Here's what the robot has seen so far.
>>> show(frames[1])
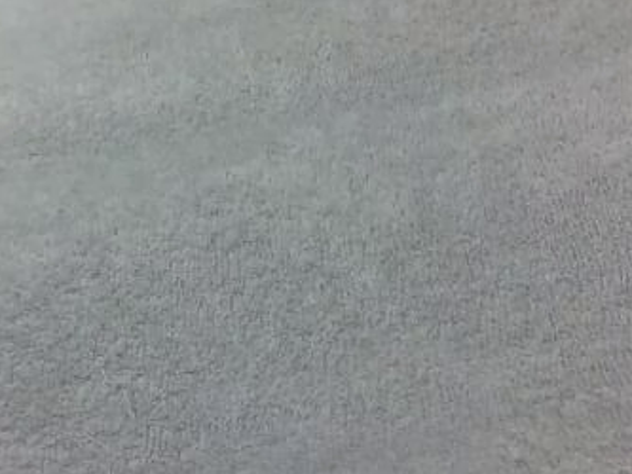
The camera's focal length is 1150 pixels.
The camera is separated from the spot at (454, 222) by 433 mm.
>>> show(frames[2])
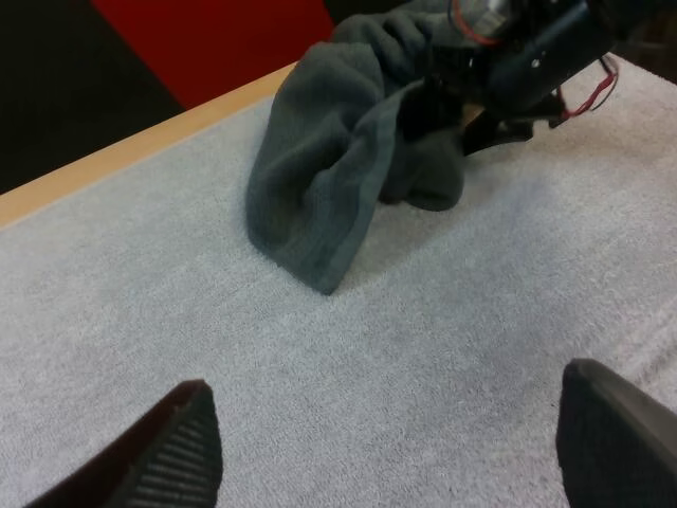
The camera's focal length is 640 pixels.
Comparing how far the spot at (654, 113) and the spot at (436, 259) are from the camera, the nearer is the spot at (436, 259).
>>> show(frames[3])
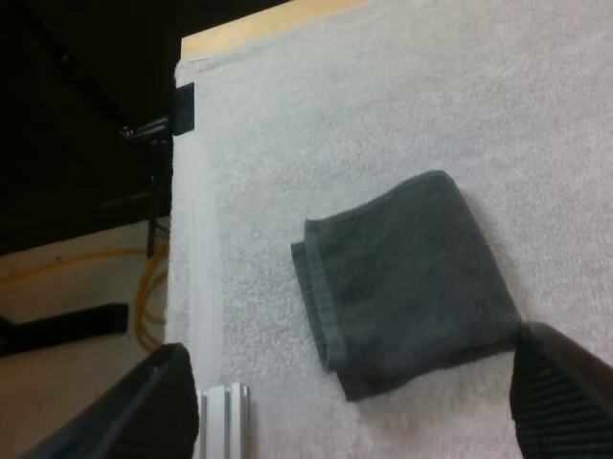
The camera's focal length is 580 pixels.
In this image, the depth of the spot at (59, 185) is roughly 1512 mm.
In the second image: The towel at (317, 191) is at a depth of 531 mm.
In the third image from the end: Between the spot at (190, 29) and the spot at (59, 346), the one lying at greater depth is the spot at (190, 29).
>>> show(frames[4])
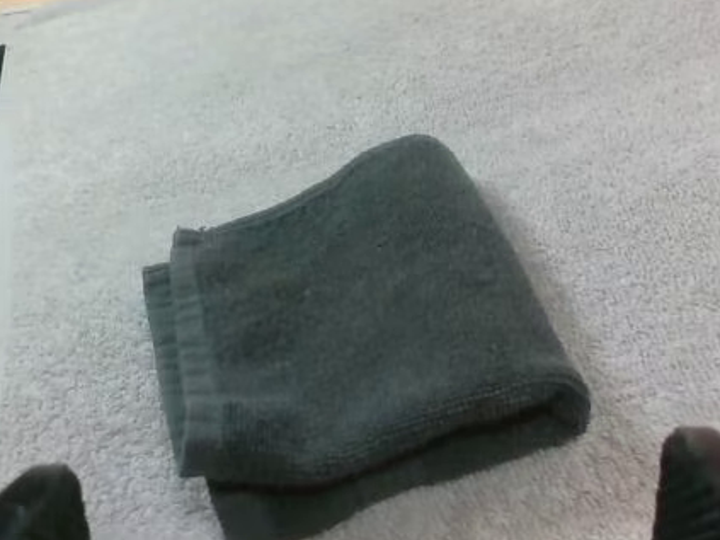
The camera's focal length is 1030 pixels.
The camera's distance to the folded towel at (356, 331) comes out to 384 mm.
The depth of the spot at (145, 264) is 472 mm.
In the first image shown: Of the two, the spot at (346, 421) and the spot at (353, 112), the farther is the spot at (353, 112).
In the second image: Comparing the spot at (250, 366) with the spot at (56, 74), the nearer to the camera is the spot at (250, 366).
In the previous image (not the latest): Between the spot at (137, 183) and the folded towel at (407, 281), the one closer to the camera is the folded towel at (407, 281).
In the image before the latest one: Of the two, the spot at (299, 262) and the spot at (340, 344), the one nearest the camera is the spot at (340, 344).
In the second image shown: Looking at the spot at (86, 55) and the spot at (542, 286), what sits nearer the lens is the spot at (542, 286).
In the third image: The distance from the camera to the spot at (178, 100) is 687 mm.
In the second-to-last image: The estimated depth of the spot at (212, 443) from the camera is 440 mm.
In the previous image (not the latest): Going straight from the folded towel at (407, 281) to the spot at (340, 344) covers 71 mm.
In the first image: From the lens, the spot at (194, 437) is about 385 mm away.
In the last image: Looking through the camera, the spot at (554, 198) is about 433 mm away.
